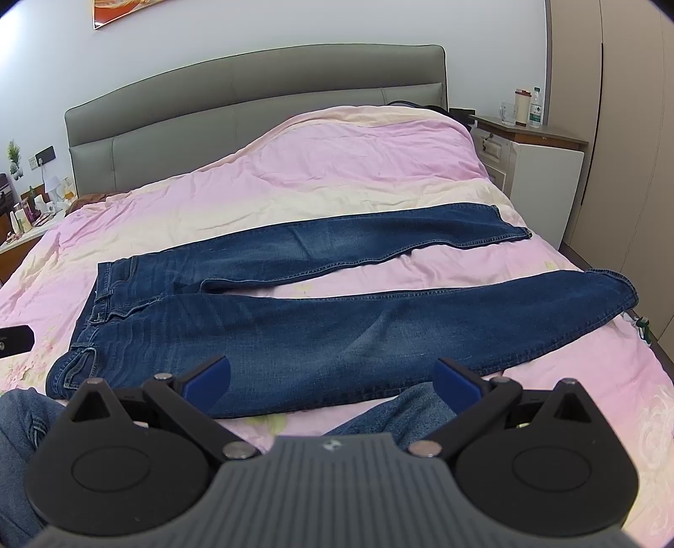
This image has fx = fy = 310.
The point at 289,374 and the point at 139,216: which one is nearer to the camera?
The point at 289,374
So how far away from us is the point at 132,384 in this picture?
0.37 m
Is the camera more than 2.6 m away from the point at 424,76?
No
